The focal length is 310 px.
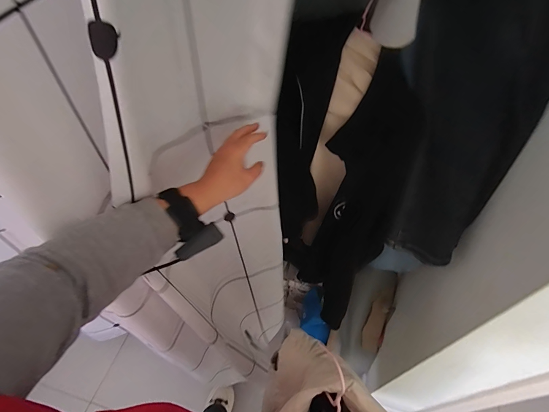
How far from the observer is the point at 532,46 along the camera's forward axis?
44.7cm

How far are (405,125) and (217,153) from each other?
1.136ft

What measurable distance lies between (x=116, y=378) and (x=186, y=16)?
56.58 inches

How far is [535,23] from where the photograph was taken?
43.2 cm

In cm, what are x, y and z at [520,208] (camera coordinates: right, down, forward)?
(39.3, 0.5, 49.2)

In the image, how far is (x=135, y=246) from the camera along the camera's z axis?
1.227 ft

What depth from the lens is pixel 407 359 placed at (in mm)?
834

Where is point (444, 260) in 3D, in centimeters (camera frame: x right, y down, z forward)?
(34.5, 11.2, 62.6)

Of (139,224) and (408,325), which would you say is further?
(408,325)

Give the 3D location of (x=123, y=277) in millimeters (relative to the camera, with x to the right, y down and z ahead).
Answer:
(-182, 86, 371)

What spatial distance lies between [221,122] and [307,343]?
1.325 ft

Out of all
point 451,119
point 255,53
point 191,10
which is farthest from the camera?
point 451,119

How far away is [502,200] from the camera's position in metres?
0.55

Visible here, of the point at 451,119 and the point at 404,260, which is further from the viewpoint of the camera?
the point at 404,260

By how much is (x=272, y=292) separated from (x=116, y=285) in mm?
642

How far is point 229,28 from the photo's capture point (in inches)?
16.26

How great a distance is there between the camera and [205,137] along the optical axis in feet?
1.72

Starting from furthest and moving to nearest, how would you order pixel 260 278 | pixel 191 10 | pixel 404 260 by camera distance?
pixel 260 278
pixel 404 260
pixel 191 10

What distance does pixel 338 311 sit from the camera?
2.832 ft

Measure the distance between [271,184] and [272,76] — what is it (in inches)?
9.11

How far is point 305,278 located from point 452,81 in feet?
2.18

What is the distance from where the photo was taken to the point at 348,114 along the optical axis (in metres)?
0.61

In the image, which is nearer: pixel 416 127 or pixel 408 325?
pixel 416 127
